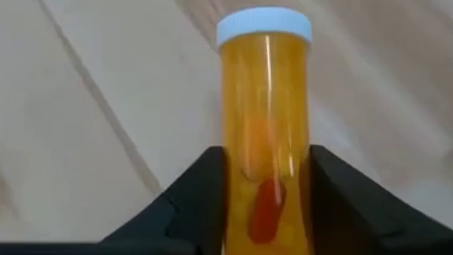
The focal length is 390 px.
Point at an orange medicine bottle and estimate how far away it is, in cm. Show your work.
Pixel: (267, 139)
Edges: (223, 138), (308, 138)
Apparent span = 308 - 223 = 85 px
Real span ≈ 2.1 cm
Depth = focal length × real span / apparent span = 390 × 2.1 / 85 = 9.6 cm
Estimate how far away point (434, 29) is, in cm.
14.0
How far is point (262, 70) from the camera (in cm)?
9.5
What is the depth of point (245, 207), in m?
0.090
